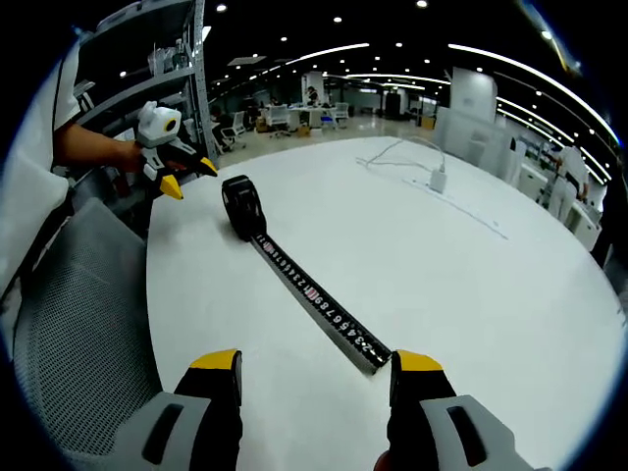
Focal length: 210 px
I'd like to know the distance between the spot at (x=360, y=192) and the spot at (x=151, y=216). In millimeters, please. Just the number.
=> 524
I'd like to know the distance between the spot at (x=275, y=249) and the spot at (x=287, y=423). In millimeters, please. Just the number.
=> 207
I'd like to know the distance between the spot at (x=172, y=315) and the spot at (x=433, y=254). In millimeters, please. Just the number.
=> 347
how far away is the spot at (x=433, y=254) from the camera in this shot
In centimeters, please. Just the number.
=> 25.5
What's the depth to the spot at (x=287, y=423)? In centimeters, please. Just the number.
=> 12.2
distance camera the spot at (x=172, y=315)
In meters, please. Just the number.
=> 0.199
